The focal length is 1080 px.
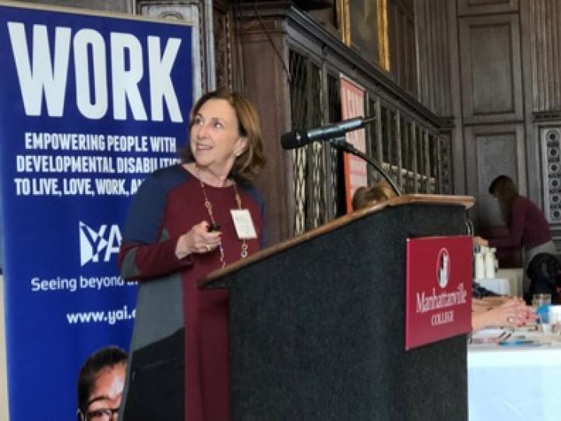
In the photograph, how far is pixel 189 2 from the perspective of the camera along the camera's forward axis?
4379 mm

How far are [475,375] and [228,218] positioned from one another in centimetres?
107

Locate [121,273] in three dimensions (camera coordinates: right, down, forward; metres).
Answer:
(-0.38, 0.15, 2.57)

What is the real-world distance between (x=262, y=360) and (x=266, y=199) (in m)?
3.25

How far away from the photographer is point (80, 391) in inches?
146

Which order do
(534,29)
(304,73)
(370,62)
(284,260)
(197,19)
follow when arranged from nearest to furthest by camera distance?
1. (284,260)
2. (197,19)
3. (304,73)
4. (370,62)
5. (534,29)

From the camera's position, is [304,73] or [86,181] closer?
[86,181]

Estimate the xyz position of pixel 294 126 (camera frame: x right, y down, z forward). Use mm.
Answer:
(71, -435, 5629)

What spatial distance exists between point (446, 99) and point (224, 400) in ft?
36.8

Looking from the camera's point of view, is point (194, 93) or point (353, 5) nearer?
point (194, 93)

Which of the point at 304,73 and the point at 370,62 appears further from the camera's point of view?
the point at 370,62

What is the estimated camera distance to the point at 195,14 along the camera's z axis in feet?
14.4

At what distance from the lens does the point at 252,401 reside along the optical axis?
1.97 meters

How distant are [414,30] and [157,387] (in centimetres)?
1085

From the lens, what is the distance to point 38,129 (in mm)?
3643

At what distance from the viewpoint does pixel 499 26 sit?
43.7ft

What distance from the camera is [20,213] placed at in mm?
3592

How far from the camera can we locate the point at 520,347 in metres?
3.40

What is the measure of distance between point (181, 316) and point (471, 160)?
36.0 feet

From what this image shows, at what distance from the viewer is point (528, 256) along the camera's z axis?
9.73 metres

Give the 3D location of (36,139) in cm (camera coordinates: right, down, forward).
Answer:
(-82, -24, 364)

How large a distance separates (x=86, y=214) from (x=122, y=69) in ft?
1.74

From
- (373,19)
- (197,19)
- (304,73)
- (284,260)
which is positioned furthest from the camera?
(373,19)
